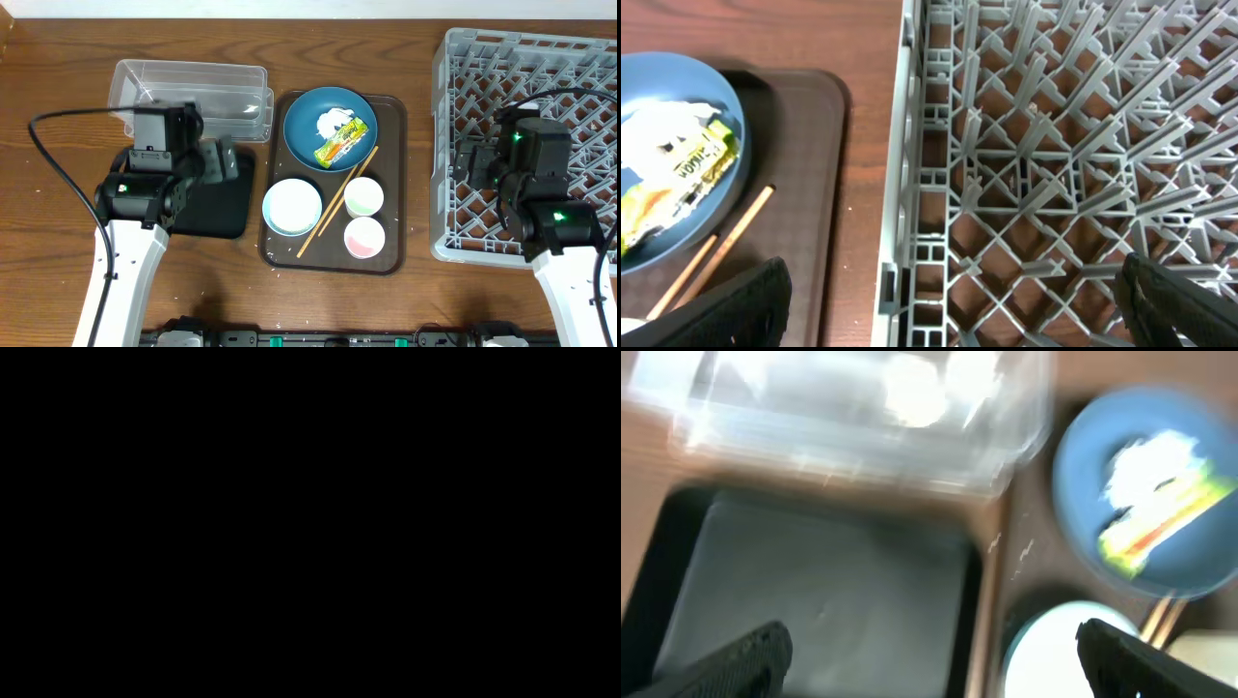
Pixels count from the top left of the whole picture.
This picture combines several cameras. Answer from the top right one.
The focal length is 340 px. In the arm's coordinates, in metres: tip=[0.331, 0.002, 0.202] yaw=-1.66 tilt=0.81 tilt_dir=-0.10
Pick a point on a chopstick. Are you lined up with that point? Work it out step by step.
Chopstick: pixel (721, 249)
Spot straight below the gripper: (945, 293)
Error right in the image ≈ -0.199 m
Error up in the image ≈ 0.033 m
Image right, in the arm's axes = (cos(yaw), sin(yaw)) = (cos(-1.66), sin(-1.66)) = (-0.089, -0.996)
Image up, in the arm's axes = (-sin(yaw), cos(yaw)) = (0.996, -0.089)
Move = error right * image right + error up * image up = -0.199 * (-0.089, -0.996) + 0.033 * (0.996, -0.089) = (0.051, 0.195) m
New position = tip + move = (0.331, 0.002) + (0.051, 0.195) = (0.382, 0.197) m
Length of the move = sqrt(0.051^2 + 0.195^2) = 0.202 m
Lined up (within 0.02 m)? 0.202 >= 0.02, so no
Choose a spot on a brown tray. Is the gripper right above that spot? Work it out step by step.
Brown tray: pixel (806, 186)
Spot straight below the gripper: (945, 293)
Error right in the image ≈ -0.133 m
Error up in the image ≈ 0.094 m
Image right, in the arm's axes = (cos(yaw), sin(yaw)) = (cos(-1.66), sin(-1.66)) = (-0.089, -0.996)
Image up, in the arm's axes = (-sin(yaw), cos(yaw)) = (0.996, -0.089)
Move = error right * image right + error up * image up = -0.133 * (-0.089, -0.996) + 0.094 * (0.996, -0.089) = (0.105, 0.124) m
New position = tip + move = (0.331, 0.002) + (0.105, 0.124) = (0.436, 0.126) m
Length of the move = sqrt(0.105^2 + 0.124^2) = 0.162 m
Lined up (within 0.02 m)? 0.162 >= 0.02, so no
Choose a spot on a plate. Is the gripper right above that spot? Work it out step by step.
Plate: pixel (732, 111)
Spot straight below the gripper: (945, 293)
Error right in the image ≈ -0.196 m
Error up in the image ≈ 0.151 m
Image right, in the arm's axes = (cos(yaw), sin(yaw)) = (cos(-1.66), sin(-1.66)) = (-0.089, -0.996)
Image up, in the arm's axes = (-sin(yaw), cos(yaw)) = (0.996, -0.089)
Move = error right * image right + error up * image up = -0.196 * (-0.089, -0.996) + 0.151 * (0.996, -0.089) = (0.168, 0.182) m
New position = tip + move = (0.331, 0.002) + (0.168, 0.182) = (0.499, 0.184) m
Length of the move = sqrt(0.168^2 + 0.182^2) = 0.248 m
Lined up (within 0.02 m)? 0.248 >= 0.02, so no
